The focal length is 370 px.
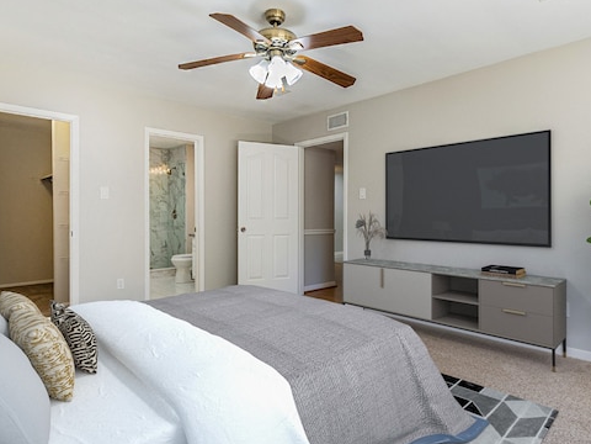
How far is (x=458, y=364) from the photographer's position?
9.29 feet

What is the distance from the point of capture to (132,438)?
1.08 meters

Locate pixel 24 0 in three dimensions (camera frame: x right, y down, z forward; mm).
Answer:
(-1720, -1407, 2443)

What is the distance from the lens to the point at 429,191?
147 inches

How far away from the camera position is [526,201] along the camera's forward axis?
3.06m

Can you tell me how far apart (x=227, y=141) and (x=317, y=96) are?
143 centimetres

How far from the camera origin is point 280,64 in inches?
96.2

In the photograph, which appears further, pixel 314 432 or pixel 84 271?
pixel 84 271

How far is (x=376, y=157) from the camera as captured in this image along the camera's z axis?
423 centimetres

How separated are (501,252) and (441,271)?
57 centimetres

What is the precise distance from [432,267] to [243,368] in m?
2.77

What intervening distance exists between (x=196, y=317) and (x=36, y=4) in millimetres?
2272

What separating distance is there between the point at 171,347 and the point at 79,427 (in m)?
0.36

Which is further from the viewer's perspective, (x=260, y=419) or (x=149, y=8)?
(x=149, y=8)

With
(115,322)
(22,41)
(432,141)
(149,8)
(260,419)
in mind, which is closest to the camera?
(260,419)

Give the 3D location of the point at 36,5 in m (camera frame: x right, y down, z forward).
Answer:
(-1.68, -1.41, 2.49)

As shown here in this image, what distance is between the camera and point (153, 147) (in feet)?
24.2

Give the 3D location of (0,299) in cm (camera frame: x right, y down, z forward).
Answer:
(-132, 34, 175)

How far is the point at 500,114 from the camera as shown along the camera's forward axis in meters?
3.24

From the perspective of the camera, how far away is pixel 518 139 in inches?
122

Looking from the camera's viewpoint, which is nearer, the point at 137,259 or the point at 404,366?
the point at 404,366

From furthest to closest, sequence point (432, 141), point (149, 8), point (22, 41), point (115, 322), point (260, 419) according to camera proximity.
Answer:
point (432, 141) > point (22, 41) > point (149, 8) > point (115, 322) > point (260, 419)

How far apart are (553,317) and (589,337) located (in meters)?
0.50
